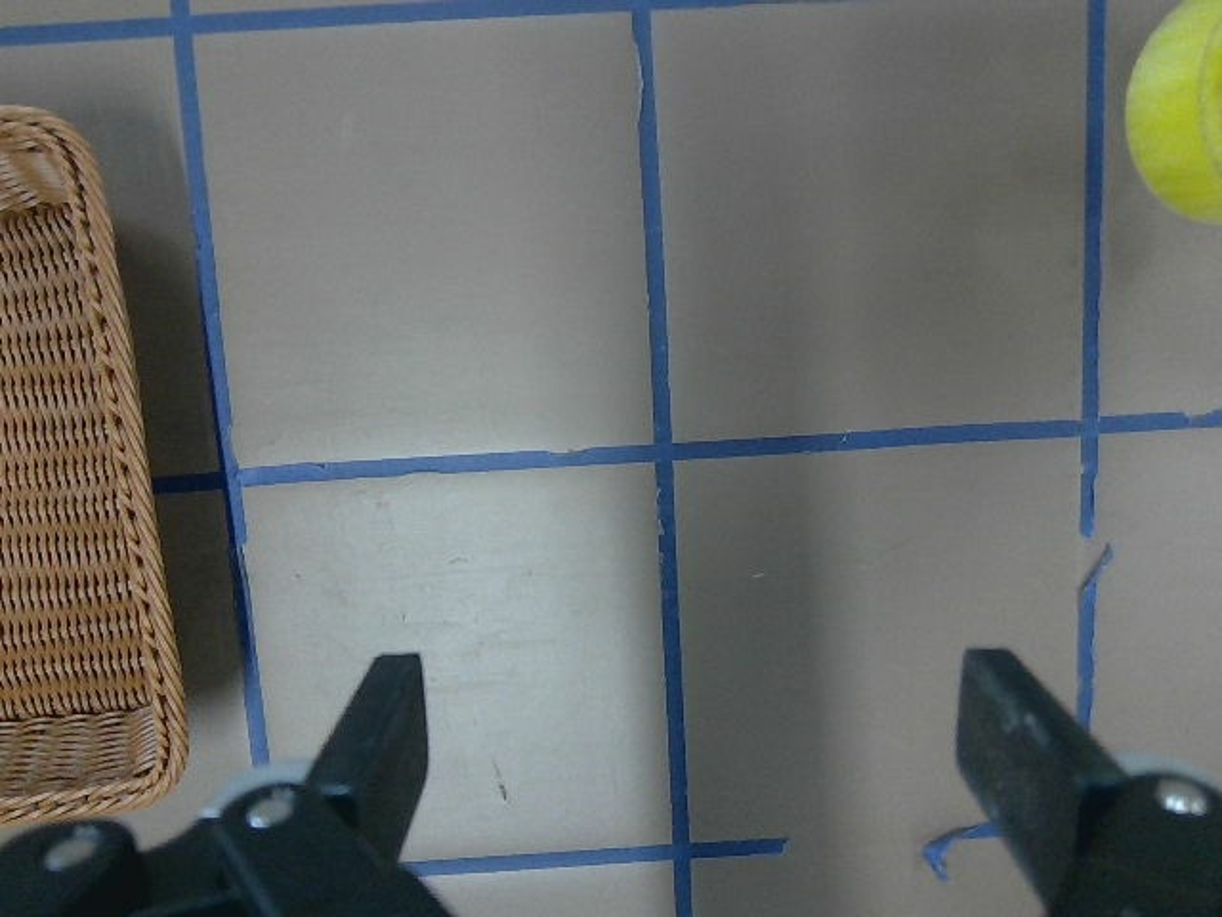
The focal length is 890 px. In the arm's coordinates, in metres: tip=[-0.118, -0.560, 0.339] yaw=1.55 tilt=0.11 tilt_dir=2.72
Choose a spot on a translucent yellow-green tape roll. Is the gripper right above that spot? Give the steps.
Translucent yellow-green tape roll: pixel (1173, 115)
Going straight down, the gripper lands at: (635, 463)
Offset right in the picture ≈ 0.231 m
Offset up in the picture ≈ 0.159 m
Picture right, in the arm's axes = (cos(yaw), sin(yaw)) = (cos(1.55), sin(1.55)) = (0.021, 1.000)
Picture up, in the arm's axes = (-sin(yaw), cos(yaw)) = (-1.000, 0.021)
Move = offset right × picture right + offset up × picture up = 0.231 × (0.021, 1.000) + 0.159 × (-1.000, 0.021) = (-0.154, 0.234) m
Target = tip + move = (-0.118, -0.560) + (-0.154, 0.234) = (-0.272, -0.326) m
Length of the move = √((-0.154)² + 0.234²) = 0.280 m
Lined up (within 0.02 m)? 0.280 ≥ 0.02, so no
